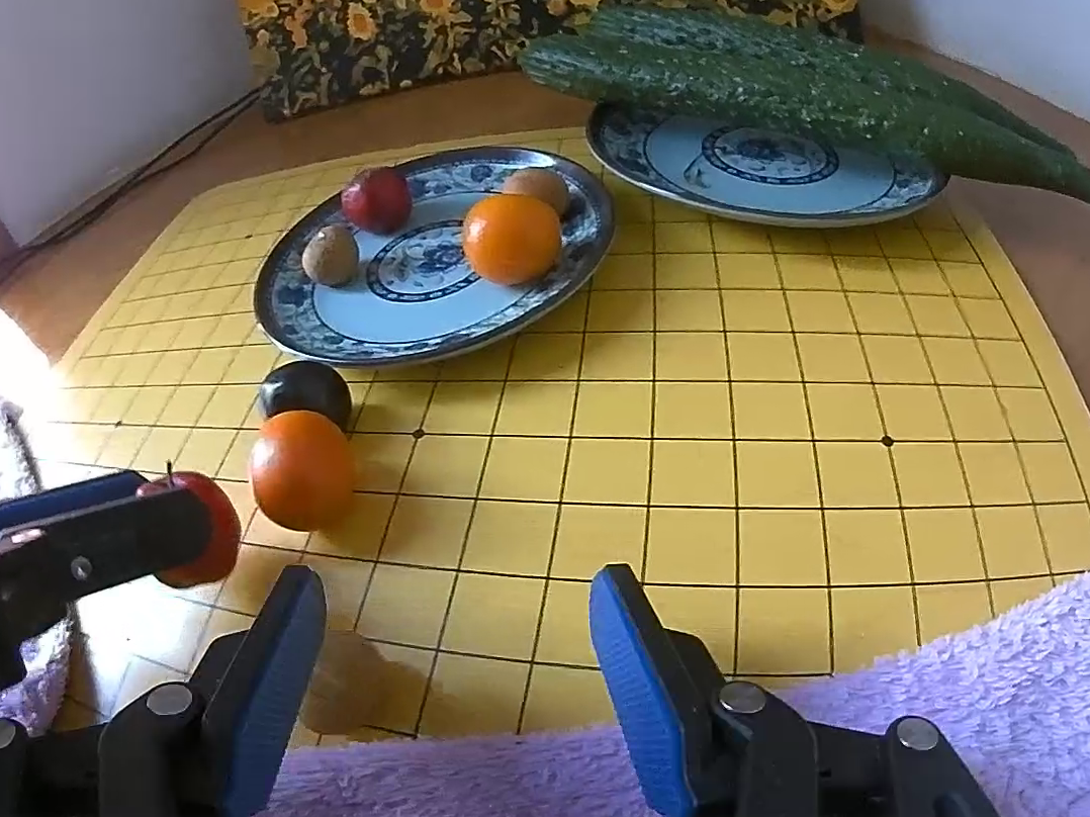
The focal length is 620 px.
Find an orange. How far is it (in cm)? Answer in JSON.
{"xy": [512, 234], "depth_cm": 19.9}
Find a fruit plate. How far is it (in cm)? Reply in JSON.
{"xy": [411, 306], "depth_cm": 23.0}
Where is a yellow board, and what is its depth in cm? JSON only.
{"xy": [838, 448], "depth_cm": 15.0}
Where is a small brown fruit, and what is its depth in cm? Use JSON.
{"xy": [333, 252], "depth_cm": 24.0}
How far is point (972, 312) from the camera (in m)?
0.165
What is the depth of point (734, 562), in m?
0.139
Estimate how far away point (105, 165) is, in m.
0.505
